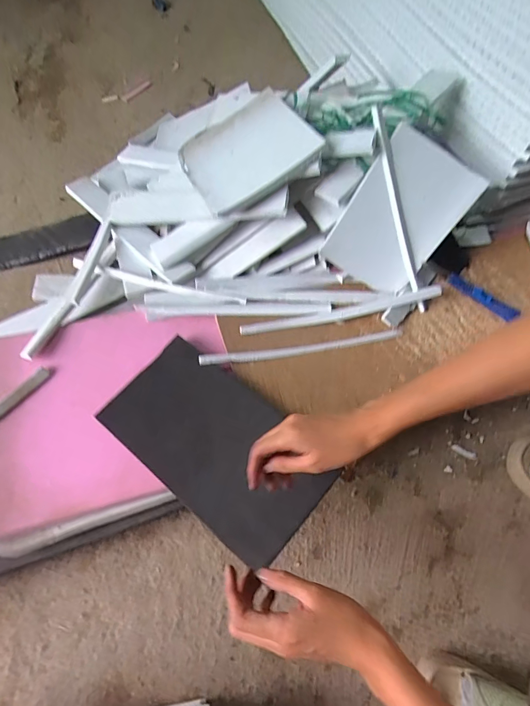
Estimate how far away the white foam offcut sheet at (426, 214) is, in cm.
57.8
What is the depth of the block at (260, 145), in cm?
61.4
